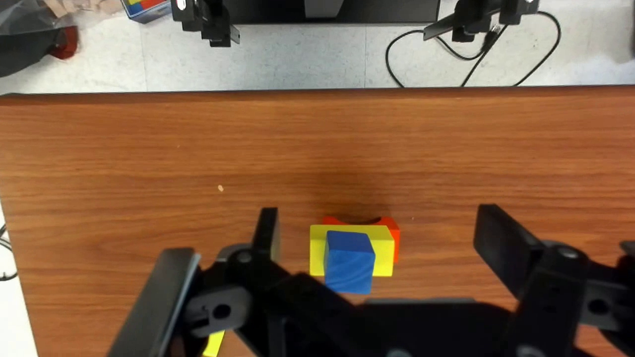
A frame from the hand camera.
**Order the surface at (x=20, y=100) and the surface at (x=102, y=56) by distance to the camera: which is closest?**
The surface at (x=20, y=100)

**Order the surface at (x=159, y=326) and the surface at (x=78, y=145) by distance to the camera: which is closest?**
The surface at (x=159, y=326)

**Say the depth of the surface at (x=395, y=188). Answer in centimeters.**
About 31.7 cm

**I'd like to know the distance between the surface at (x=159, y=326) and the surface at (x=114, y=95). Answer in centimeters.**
About 27.7 cm

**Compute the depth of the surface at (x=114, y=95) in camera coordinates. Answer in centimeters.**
About 30.4 cm

